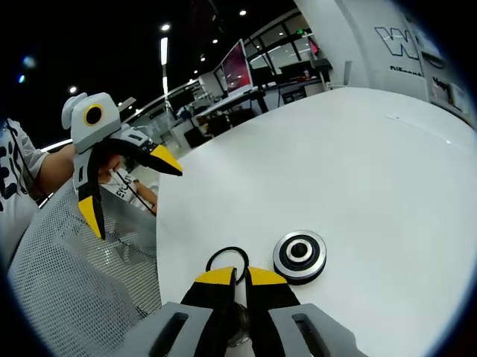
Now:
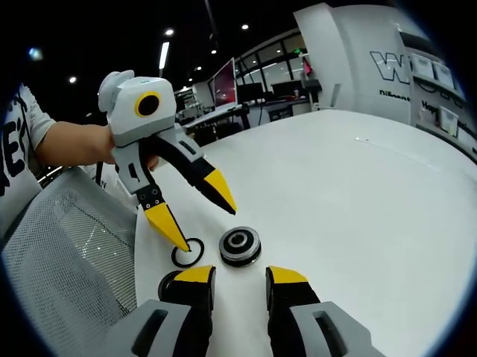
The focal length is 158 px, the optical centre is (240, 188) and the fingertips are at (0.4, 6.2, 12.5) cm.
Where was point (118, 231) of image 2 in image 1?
[135, 239]
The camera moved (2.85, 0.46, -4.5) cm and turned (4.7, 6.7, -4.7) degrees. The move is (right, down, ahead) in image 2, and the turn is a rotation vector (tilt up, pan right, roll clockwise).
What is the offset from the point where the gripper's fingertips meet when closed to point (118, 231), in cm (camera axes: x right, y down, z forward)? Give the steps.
Match in image 1: (135, 239)
Lens distortion: too large to triangulate
Depth ≈ 20.6 cm
Right of the camera ≈ -21.3 cm
Down from the camera ≈ 7.6 cm
From the fingertips = (right, down, depth) − fingertips = (-21.3, 7.6, 20.6) − (0.4, 6.2, 12.5) = (-21.7, 1.4, 8.1) cm
Between the fingers? no
